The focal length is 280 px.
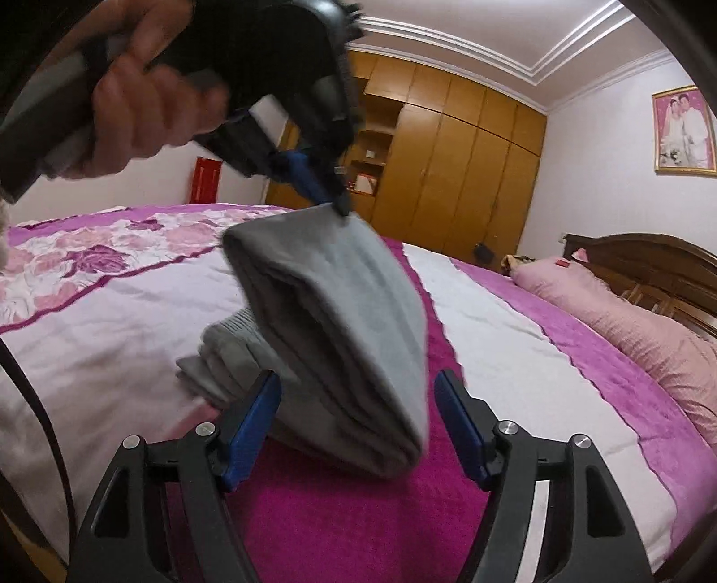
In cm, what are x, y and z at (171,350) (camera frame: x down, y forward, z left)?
(4.1, 18.4, 15.2)

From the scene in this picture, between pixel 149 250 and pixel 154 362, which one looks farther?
pixel 149 250

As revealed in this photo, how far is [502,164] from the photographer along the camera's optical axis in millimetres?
2346

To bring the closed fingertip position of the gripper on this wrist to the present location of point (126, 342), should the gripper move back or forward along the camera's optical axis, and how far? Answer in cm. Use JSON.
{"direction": "forward", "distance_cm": 3.6}

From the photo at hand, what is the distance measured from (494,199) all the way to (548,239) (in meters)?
0.73

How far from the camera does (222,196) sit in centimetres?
237.6

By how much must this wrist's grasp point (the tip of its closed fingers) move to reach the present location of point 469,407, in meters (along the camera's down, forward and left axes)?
(0.001, -0.045, -0.038)

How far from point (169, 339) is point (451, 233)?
276.1 cm

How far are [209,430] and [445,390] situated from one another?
87mm

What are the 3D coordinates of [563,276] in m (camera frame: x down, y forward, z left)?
(-0.121, 1.110, -1.049)

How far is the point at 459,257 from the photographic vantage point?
268.3 centimetres

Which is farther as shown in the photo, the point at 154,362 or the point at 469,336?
the point at 469,336

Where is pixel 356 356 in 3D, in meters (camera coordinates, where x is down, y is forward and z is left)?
(0.023, 0.112, 0.000)

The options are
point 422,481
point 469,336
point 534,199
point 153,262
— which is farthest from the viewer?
point 534,199

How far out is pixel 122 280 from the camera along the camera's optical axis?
246mm

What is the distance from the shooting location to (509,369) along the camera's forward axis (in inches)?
13.15

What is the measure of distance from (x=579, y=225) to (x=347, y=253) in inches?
92.10

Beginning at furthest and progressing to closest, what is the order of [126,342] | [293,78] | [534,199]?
[534,199] → [126,342] → [293,78]

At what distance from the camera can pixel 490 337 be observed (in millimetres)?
435

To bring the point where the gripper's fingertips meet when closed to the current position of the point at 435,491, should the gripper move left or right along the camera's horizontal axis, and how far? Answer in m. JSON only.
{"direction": "right", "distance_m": 0.045}

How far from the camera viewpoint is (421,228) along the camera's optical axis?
2648 millimetres

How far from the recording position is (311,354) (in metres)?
0.12

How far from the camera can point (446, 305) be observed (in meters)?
0.53

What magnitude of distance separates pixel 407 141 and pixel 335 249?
2.80 m

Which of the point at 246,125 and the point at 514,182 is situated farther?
the point at 514,182

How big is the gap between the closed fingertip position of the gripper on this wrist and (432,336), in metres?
0.26

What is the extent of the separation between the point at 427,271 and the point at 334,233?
0.73 metres
